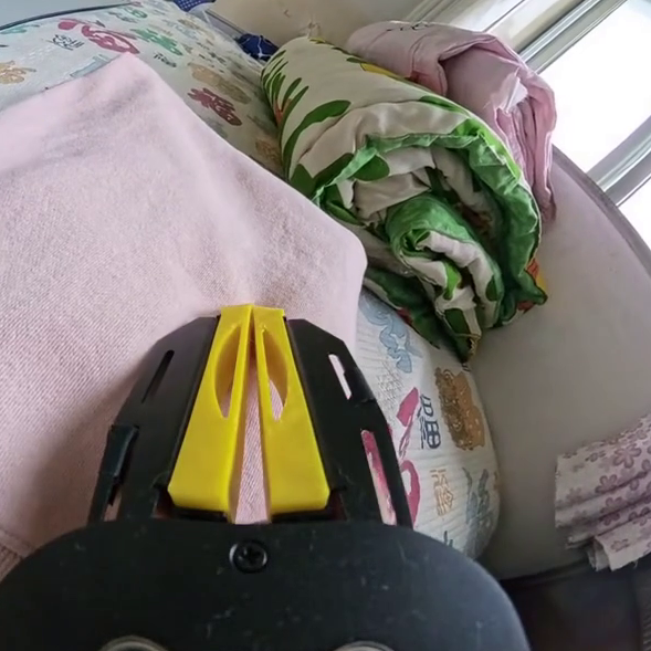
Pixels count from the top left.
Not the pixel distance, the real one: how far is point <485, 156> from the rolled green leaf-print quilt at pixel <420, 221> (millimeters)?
164 millimeters

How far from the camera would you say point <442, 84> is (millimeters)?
546 millimeters

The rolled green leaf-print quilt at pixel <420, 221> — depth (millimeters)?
499 millimeters

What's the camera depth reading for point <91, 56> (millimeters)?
337 millimeters

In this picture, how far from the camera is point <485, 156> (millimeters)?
452 millimeters

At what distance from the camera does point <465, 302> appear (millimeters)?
659 millimeters

